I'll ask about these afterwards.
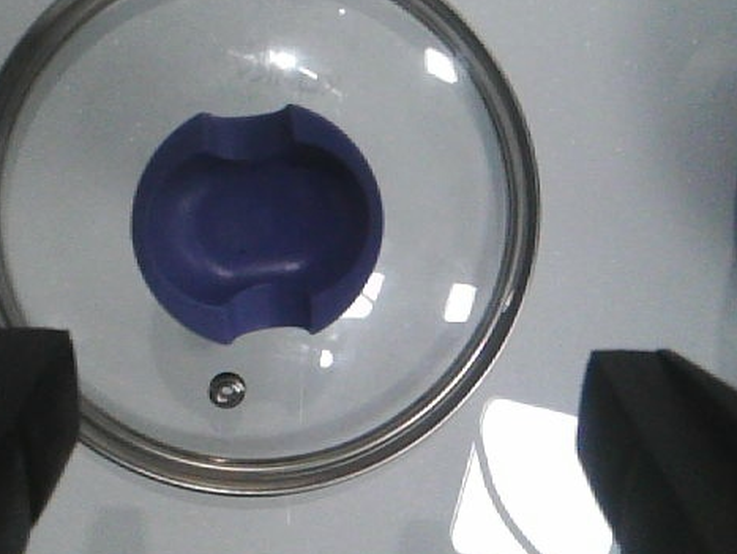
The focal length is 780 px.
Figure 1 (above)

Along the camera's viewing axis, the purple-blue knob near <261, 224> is 19 cm out.
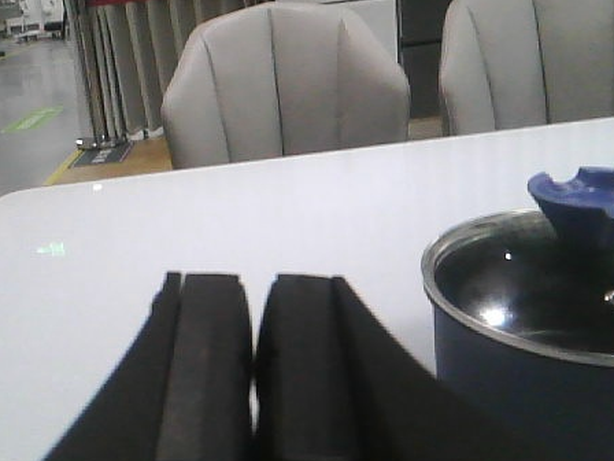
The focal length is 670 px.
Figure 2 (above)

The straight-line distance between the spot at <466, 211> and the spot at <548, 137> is 26 cm.
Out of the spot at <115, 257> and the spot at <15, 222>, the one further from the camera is the spot at <15, 222>.
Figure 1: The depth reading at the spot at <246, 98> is 23 cm.
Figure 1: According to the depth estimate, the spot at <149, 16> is 23 cm from the camera.
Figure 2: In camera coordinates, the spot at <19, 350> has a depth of 51 cm.
